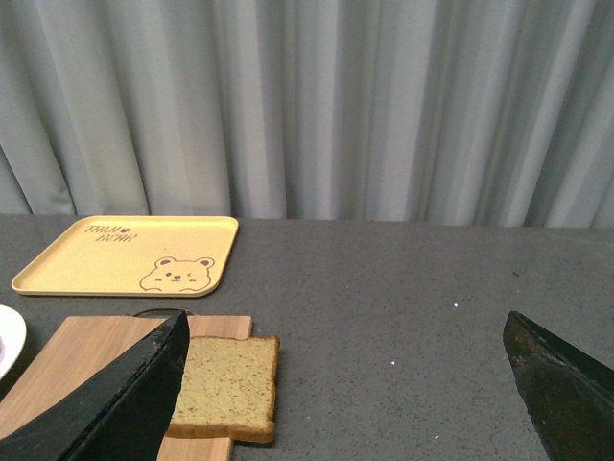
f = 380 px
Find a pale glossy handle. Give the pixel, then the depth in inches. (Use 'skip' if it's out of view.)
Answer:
skip
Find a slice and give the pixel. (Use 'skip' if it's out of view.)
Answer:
(225, 384)
